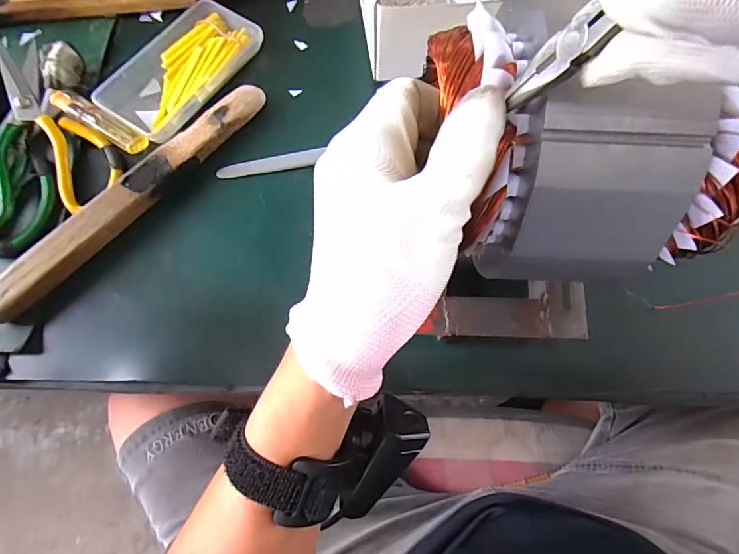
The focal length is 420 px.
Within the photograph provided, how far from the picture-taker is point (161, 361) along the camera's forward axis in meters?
0.33

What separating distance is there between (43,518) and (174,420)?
825 millimetres

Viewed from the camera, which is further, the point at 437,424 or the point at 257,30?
the point at 437,424

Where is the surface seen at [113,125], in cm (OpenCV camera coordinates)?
(-23.1, -13.7, 38.3)

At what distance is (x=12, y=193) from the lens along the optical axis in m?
0.36

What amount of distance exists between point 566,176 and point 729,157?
8.0cm

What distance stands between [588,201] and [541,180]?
0.95 inches

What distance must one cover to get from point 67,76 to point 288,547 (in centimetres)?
43.9

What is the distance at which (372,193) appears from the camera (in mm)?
171

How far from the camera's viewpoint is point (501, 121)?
0.17 metres

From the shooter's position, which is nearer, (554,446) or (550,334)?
(550,334)

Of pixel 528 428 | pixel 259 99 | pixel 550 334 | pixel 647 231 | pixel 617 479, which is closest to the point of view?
pixel 647 231

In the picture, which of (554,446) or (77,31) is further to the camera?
(554,446)

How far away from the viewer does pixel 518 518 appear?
36.5 centimetres

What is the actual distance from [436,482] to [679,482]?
0.25 meters

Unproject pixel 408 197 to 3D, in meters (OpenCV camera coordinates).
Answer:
(0.016, -0.032, 0.167)

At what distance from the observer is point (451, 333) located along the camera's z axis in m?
0.30

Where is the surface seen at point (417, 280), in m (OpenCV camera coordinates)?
(0.020, 0.001, 0.169)

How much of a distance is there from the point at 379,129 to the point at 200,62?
1.047 feet

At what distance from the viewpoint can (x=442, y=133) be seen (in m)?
0.17

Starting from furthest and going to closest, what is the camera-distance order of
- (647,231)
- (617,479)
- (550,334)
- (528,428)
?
(528,428)
(617,479)
(550,334)
(647,231)

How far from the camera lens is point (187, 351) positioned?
0.34 m

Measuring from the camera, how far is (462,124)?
0.17 metres
